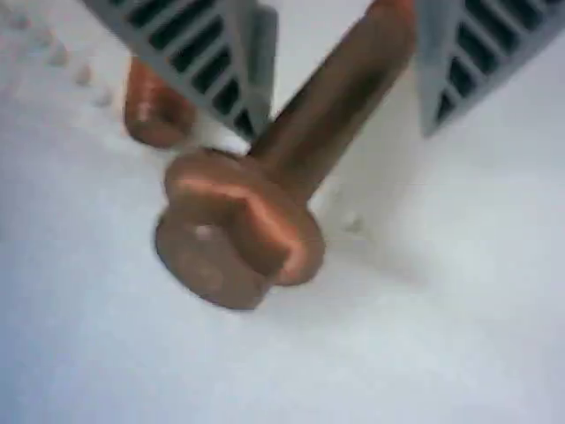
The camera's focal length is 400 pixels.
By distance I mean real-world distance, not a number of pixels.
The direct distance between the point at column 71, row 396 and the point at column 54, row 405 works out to 0.008 m.
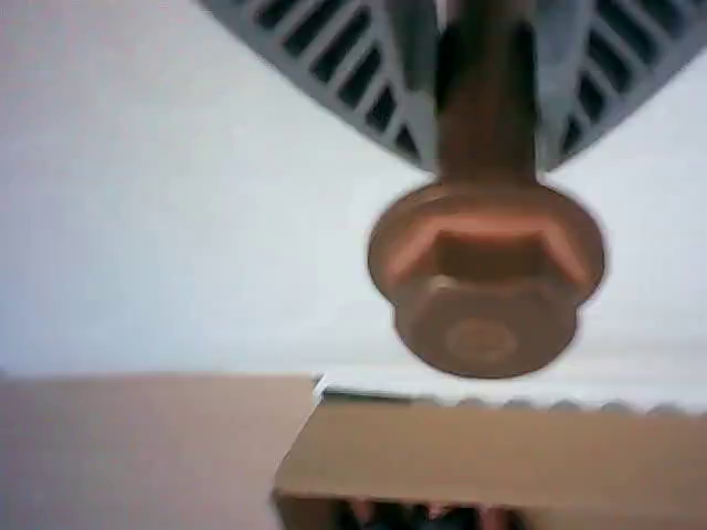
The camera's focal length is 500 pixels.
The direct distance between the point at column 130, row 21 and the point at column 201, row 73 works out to 0.051 m.
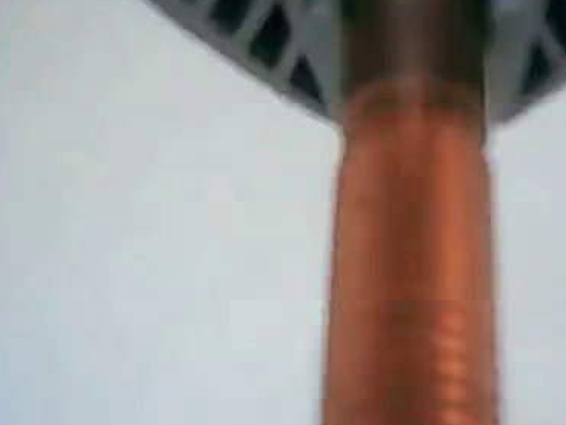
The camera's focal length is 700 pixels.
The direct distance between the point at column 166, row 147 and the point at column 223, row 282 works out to 0.043 m.
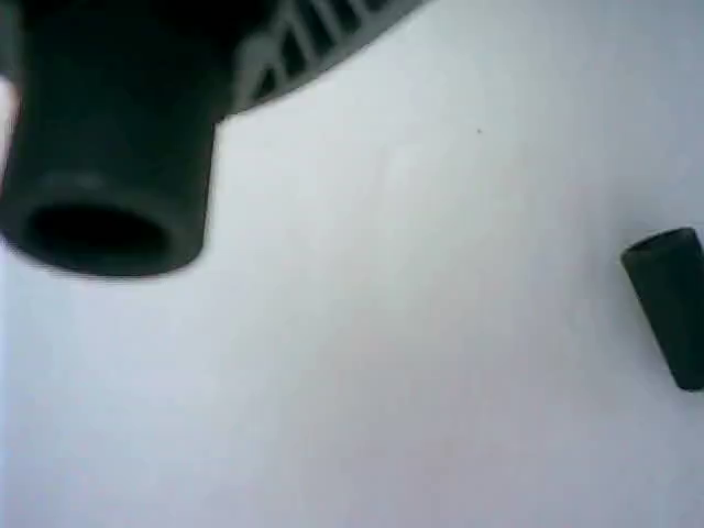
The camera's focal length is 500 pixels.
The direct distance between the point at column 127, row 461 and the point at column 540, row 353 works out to 0.217 m.
